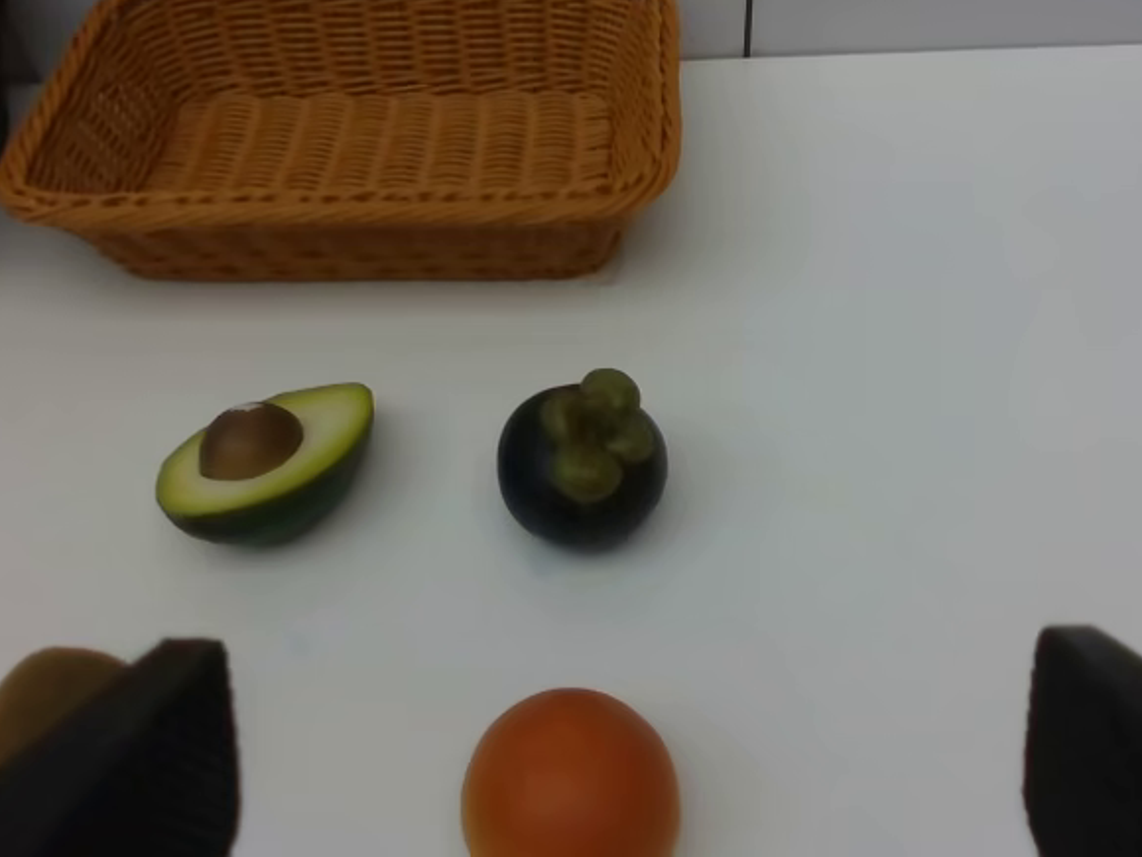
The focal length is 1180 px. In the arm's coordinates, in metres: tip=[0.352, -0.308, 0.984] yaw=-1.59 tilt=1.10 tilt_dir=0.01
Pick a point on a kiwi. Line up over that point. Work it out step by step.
Kiwi: pixel (36, 702)
Going straight down, the gripper lands: below the image
Gap right in the image ≈ -0.188 m
Gap up in the image ≈ 0.112 m
Image right, in the arm's axes = (cos(yaw), sin(yaw)) = (cos(-1.59), sin(-1.59)) = (-0.019, -1.000)
Image up, in the arm's axes = (-sin(yaw), cos(yaw)) = (1.000, -0.019)
Move = gap right × image right + gap up × image up = -0.188 × (-0.019, -1.000) + 0.112 × (1.000, -0.019) = (0.116, 0.186) m
Target = tip + move = (0.352, -0.308) + (0.116, 0.186) = (0.468, -0.122) m
Distance to move = √(0.116² + 0.186²) = 0.219 m
Lined up before the move (within 0.02 m)? 0.219 ≥ 0.02, so no
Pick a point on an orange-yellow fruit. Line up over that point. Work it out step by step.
Orange-yellow fruit: pixel (566, 773)
Going straight down, the gripper lands: below the image
Gap right in the image ≈ -0.027 m
Gap up in the image ≈ 0.082 m
Image right, in the arm's axes = (cos(yaw), sin(yaw)) = (cos(-1.59), sin(-1.59)) = (-0.019, -1.000)
Image up, in the arm's axes = (-sin(yaw), cos(yaw)) = (1.000, -0.019)
Move = gap right × image right + gap up × image up = -0.027 × (-0.019, -1.000) + 0.082 × (1.000, -0.019) = (0.083, 0.025) m
Target = tip + move = (0.352, -0.308) + (0.083, 0.025) = (0.435, -0.283) m
Distance to move = √(0.083² + 0.025²) = 0.087 m
Lined up before the move (within 0.02 m)? 0.087 ≥ 0.02, so no
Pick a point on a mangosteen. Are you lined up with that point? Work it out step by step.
Mangosteen: pixel (581, 458)
Going straight down, the gripper lands: below the image
Gap right in the image ≈ -0.022 m
Gap up in the image ≈ 0.198 m
Image right, in the arm's axes = (cos(yaw), sin(yaw)) = (cos(-1.59), sin(-1.59)) = (-0.019, -1.000)
Image up, in the arm's axes = (-sin(yaw), cos(yaw)) = (1.000, -0.019)
Move = gap right × image right + gap up × image up = -0.022 × (-0.019, -1.000) + 0.198 × (1.000, -0.019) = (0.198, 0.018) m
Target = tip + move = (0.352, -0.308) + (0.198, 0.018) = (0.550, -0.290) m
Distance to move = √(0.198² + 0.018²) = 0.199 m
Lined up (within 0.02 m)? 0.199 ≥ 0.02, so no
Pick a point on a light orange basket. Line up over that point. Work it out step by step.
Light orange basket: pixel (339, 237)
Going straight down, the gripper lands: below the image
Gap right in the image ≈ -0.131 m
Gap up in the image ≈ 0.344 m
Image right, in the arm's axes = (cos(yaw), sin(yaw)) = (cos(-1.59), sin(-1.59)) = (-0.019, -1.000)
Image up, in the arm's axes = (-sin(yaw), cos(yaw)) = (1.000, -0.019)
Move = gap right × image right + gap up × image up = -0.131 × (-0.019, -1.000) + 0.344 × (1.000, -0.019) = (0.346, 0.124) m
Target = tip + move = (0.352, -0.308) + (0.346, 0.124) = (0.698, -0.184) m
Distance to move = √(0.346² + 0.124²) = 0.368 m
Lined up before the move (within 0.02 m)? 0.368 ≥ 0.02, so no
